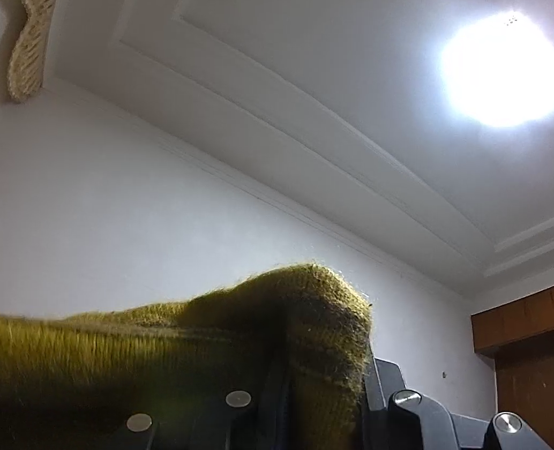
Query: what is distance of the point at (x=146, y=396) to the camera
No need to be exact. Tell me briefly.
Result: Roughly 0.1 m.
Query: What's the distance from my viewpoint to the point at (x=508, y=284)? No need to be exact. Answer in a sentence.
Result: I'd estimate 3.3 m.
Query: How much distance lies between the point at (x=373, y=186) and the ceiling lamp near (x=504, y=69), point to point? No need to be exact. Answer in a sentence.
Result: They're about 1.4 m apart.
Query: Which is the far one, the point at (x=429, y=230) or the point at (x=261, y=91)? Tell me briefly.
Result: the point at (x=429, y=230)
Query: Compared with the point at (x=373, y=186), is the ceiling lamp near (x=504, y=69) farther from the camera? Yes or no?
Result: No.
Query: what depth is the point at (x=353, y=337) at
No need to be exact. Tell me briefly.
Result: About 0.1 m.
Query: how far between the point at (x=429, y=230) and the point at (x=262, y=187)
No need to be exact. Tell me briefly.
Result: approx 1.6 m
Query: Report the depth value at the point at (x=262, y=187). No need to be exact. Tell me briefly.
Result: About 2.7 m from the camera.
